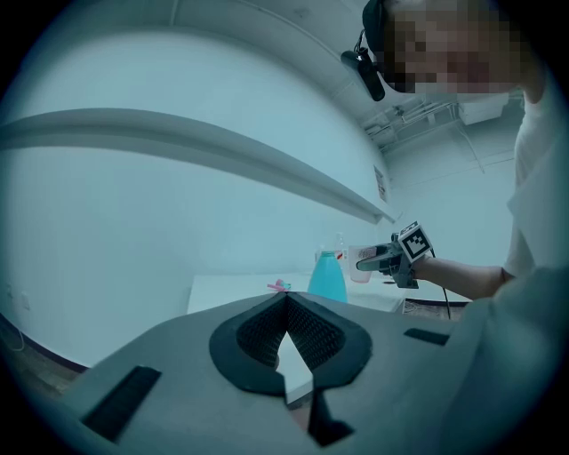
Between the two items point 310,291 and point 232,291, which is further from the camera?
point 232,291

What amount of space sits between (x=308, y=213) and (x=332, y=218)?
305mm

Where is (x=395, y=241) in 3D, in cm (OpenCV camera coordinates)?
(28.6, 3.4, 29.0)

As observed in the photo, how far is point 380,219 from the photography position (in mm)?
1850

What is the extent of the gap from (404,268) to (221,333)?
37.5cm

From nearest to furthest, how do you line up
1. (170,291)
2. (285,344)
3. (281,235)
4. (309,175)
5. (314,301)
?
1. (314,301)
2. (285,344)
3. (170,291)
4. (281,235)
5. (309,175)

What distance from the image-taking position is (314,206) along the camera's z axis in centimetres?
107.2

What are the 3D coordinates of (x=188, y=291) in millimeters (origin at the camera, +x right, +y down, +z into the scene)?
(-465, 310, 533)

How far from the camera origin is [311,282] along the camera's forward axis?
0.777ft

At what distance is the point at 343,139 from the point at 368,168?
0.619m

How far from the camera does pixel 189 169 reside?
0.599 m

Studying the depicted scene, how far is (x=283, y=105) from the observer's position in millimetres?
837

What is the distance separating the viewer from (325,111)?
1.211 meters

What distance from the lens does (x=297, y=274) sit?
2.636ft

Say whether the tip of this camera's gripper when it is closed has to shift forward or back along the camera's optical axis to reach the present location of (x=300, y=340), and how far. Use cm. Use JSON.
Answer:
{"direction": "back", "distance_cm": 2.2}

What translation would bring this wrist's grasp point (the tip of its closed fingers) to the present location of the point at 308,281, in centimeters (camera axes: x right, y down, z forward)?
(10.0, 19.7, 49.1)

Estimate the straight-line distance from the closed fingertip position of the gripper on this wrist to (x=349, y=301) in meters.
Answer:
0.318

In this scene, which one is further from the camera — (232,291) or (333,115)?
(333,115)

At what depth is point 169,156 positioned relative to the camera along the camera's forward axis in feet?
1.768

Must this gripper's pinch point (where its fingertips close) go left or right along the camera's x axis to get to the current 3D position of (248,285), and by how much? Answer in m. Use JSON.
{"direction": "left", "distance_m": 0.145}

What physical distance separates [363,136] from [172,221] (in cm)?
269.6

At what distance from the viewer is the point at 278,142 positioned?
2.468 feet

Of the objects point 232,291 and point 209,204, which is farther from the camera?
point 209,204

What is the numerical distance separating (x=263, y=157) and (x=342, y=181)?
71.7 cm

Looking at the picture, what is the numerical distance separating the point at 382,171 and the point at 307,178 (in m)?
2.105

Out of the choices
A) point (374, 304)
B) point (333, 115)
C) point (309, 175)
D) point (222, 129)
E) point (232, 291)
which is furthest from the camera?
point (333, 115)

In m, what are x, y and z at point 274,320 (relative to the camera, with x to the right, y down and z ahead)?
(-0.009, 0.074, 0.095)
